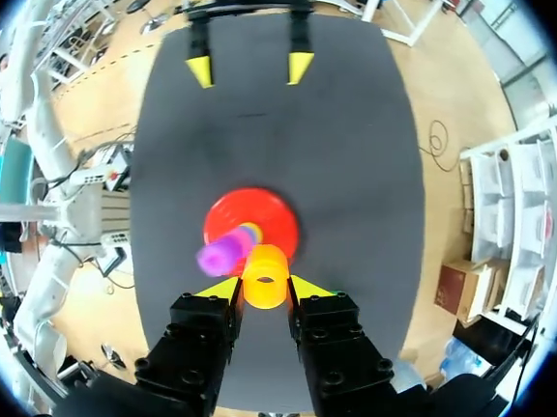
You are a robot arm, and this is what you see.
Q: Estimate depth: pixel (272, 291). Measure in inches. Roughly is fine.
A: 5
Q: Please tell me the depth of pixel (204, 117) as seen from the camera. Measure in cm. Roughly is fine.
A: 38
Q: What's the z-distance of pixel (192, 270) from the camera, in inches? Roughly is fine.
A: 15
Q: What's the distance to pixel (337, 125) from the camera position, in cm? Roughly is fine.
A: 37
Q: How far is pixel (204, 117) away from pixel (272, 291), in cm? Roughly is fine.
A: 39
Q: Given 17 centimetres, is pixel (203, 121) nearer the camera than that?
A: No
